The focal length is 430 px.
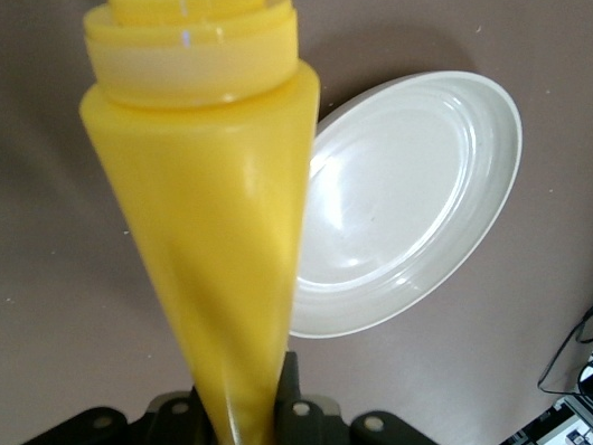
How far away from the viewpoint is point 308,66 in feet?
0.700

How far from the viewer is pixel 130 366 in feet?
0.931

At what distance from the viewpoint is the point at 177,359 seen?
301mm

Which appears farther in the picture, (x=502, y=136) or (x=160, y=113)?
(x=502, y=136)

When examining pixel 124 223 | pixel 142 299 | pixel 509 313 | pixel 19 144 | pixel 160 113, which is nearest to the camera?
pixel 160 113

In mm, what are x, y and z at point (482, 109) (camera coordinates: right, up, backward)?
(112, 68, -262)

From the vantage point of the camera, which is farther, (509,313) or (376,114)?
(509,313)

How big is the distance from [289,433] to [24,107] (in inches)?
6.11

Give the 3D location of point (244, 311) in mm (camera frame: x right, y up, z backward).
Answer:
(-12, -21, -102)

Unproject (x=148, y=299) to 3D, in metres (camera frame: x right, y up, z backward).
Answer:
(-0.089, -0.046, -0.256)

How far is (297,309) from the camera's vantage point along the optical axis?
302 millimetres

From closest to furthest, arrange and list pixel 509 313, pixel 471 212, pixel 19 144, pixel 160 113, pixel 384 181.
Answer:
pixel 160 113 → pixel 19 144 → pixel 384 181 → pixel 471 212 → pixel 509 313

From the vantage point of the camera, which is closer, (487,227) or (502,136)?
(502,136)

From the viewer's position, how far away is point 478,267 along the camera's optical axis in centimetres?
42.7

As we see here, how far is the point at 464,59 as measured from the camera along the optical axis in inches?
10.07

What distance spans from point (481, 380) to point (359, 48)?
60.2 centimetres

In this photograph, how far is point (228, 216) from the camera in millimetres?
88

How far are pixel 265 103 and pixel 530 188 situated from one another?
1.195ft

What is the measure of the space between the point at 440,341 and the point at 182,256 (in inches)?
18.09

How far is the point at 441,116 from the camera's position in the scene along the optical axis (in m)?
0.262

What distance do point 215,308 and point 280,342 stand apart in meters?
0.027

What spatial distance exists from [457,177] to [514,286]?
9.92 inches

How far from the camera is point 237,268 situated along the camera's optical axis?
0.095 meters
